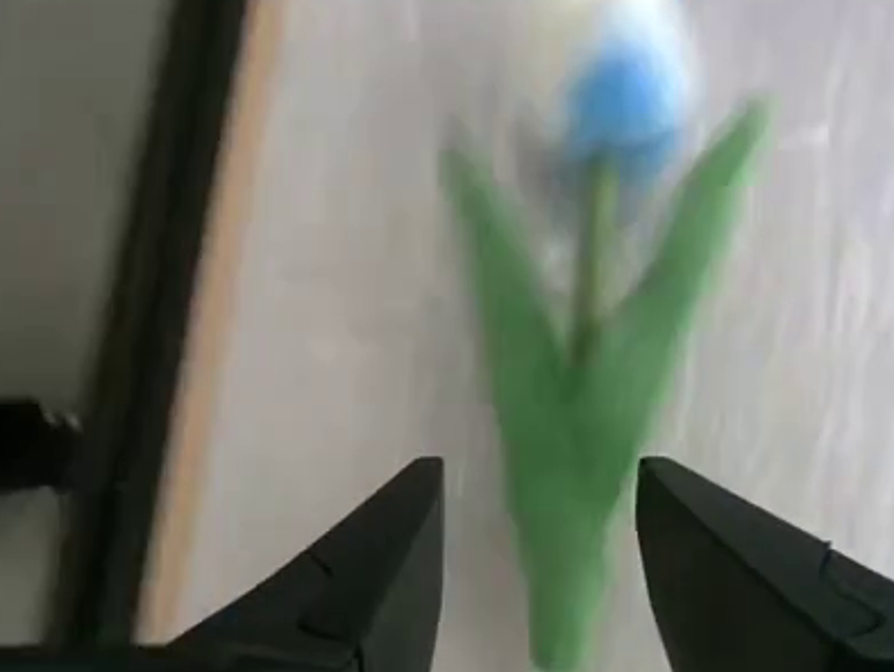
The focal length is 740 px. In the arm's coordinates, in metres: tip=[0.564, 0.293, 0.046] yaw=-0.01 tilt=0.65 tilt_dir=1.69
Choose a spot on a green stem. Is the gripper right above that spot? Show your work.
Green stem: at (600, 207)
Going straight down, the gripper lands at: (559, 512)
Gap right in the picture ≈ 0.009 m
Gap up in the picture ≈ 0.061 m
Picture right, in the arm's axes = (cos(yaw), sin(yaw)) = (cos(-0.01), sin(-0.01)) = (1.000, -0.010)
Picture up, in the arm's axes = (-sin(yaw), cos(yaw)) = (0.010, 1.000)
Move = gap right · picture right + gap up · picture up = 0.009 · (1.000, -0.010) + 0.061 · (0.010, 1.000) = (0.010, 0.061) m
Goal = tip + move = (0.564, 0.293) + (0.010, 0.061) = (0.574, 0.354) m
Length of the move = √(0.010² + 0.061²) = 0.062 m
Lined up (within 0.02 m)? 0.062 ≥ 0.02, so no
